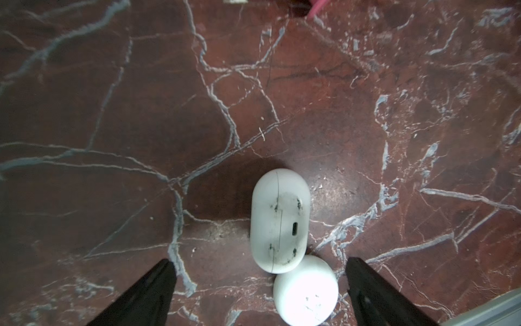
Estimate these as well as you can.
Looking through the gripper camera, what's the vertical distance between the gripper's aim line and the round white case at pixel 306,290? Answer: 1.8 inches down.
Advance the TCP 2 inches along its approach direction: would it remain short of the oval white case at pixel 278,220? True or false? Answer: False.
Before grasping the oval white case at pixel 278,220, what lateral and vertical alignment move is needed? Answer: 0.4 inches right / 0.3 inches up.
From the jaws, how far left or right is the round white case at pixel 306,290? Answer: 1.3 inches right.
